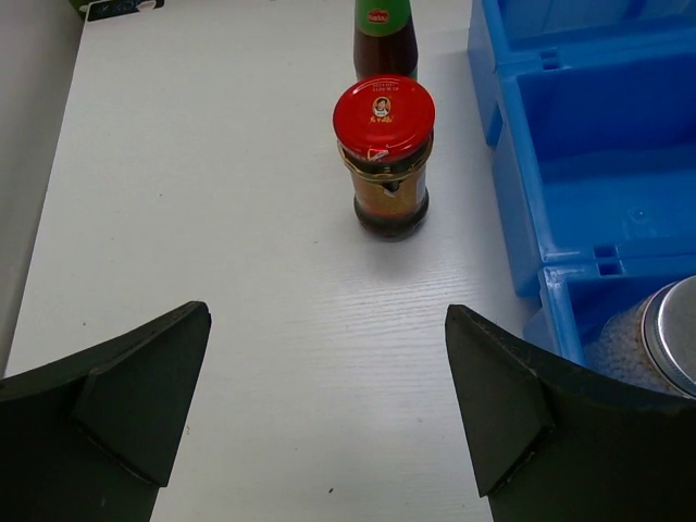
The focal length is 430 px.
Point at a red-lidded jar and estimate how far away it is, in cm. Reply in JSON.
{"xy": [385, 113], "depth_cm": 27.1}
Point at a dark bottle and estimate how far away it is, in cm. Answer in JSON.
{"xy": [385, 48], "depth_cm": 31.9}
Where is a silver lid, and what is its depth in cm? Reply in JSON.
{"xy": [670, 310], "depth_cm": 19.0}
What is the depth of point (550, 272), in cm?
24.4
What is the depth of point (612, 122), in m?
0.343
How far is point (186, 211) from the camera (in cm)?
43.2
